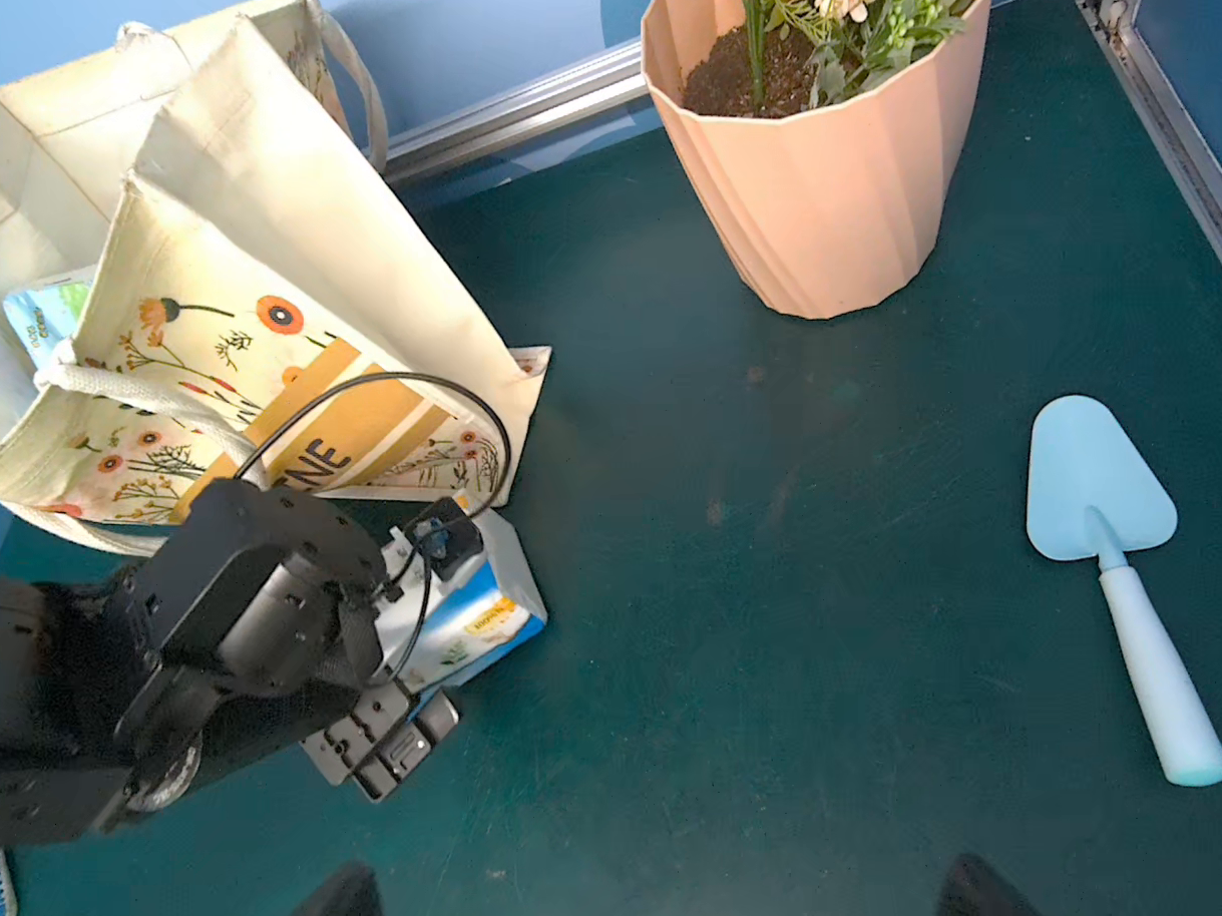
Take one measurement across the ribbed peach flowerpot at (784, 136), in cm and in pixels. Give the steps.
Real size ≈ 17.2 cm
Edges: (670, 136), (964, 136)
Size in pixels = 964 − 670 = 294 px
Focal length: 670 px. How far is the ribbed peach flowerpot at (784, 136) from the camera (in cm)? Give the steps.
Depth = focal length × real size ÷ size in pixels = 670 × 17.2 ÷ 294 = 39.2 cm
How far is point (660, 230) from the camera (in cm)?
59.7
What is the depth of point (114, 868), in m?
0.52
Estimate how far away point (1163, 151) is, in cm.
47.0
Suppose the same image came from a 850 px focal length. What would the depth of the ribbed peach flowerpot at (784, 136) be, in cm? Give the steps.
Depth = focal length × real size ÷ size in pixels = 850 × 17.2 ÷ 294 = 49.7 cm
